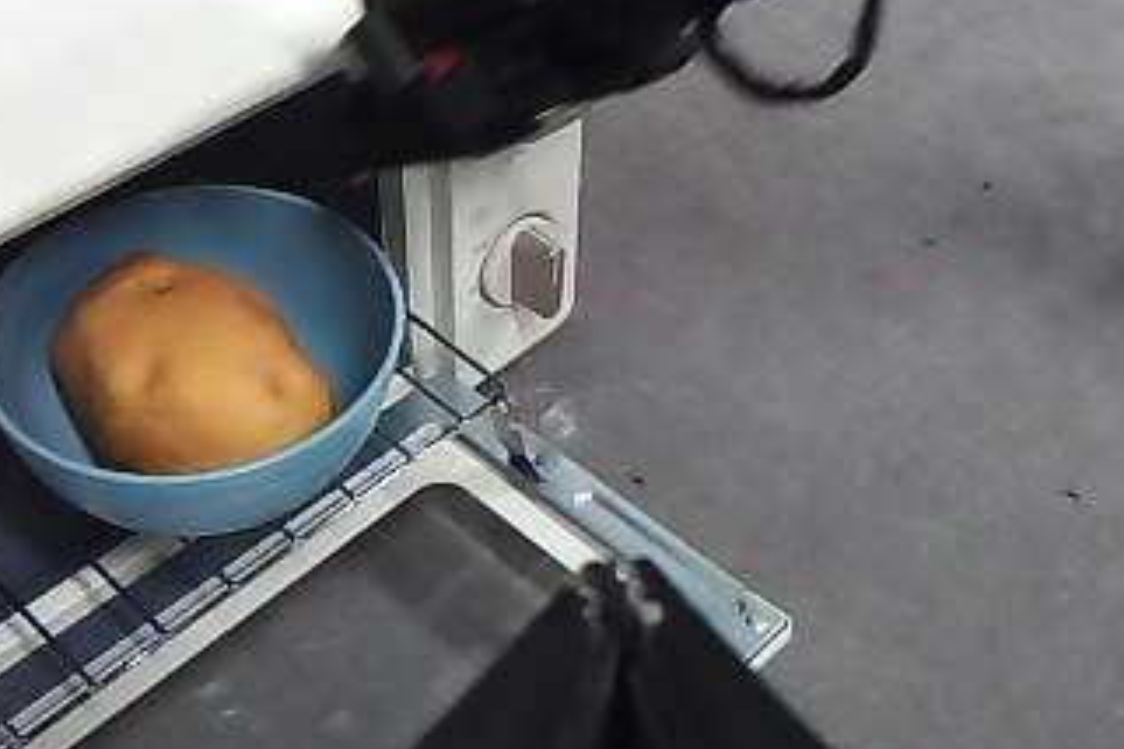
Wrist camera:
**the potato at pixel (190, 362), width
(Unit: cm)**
6.5 cm

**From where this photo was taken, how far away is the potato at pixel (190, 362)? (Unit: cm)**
45.8 cm

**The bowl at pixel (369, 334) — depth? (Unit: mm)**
506 mm

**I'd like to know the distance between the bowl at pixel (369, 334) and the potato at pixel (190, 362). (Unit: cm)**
6.5 cm

